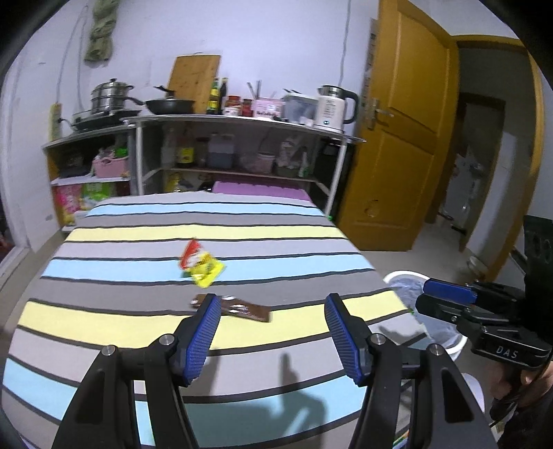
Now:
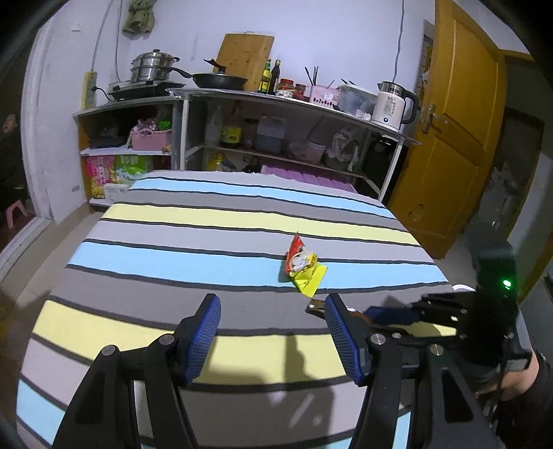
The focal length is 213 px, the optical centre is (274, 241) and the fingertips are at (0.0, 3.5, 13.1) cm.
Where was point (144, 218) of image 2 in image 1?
[94, 238]
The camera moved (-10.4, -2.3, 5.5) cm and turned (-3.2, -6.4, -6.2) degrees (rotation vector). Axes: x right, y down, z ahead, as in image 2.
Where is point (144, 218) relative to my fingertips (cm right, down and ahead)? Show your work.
In image 1: (94, 238)
Lens distortion: too large to triangulate
Depth by eye: about 27.1 cm
Right of the camera: about -19.1 cm
Down from the camera: about -3.4 cm
From the fingertips = (right, down, depth) - fingertips = (-19.1, -3.4, 27.1) - (0.0, 3.5, 13.1) = (-19.1, -6.9, 14.0) cm
Between the fingers? no
